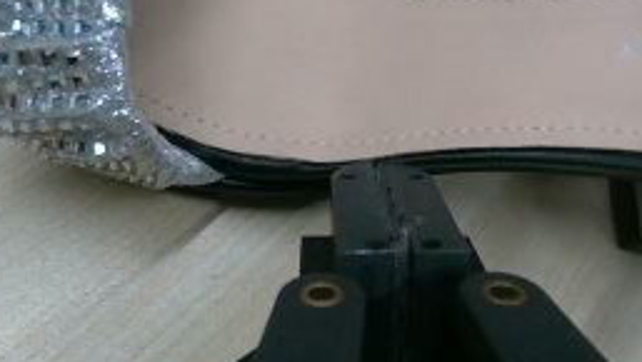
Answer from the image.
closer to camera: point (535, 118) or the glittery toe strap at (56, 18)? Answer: The glittery toe strap at (56, 18).
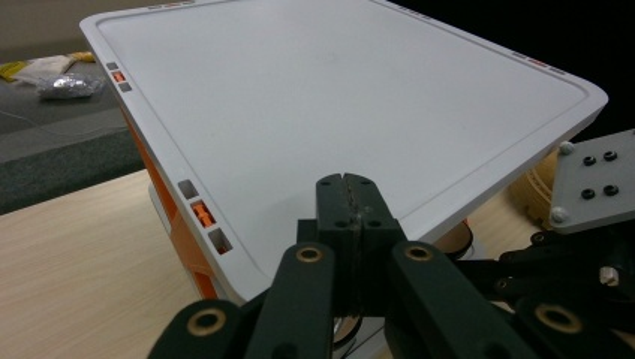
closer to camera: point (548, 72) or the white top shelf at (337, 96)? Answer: The white top shelf at (337, 96).
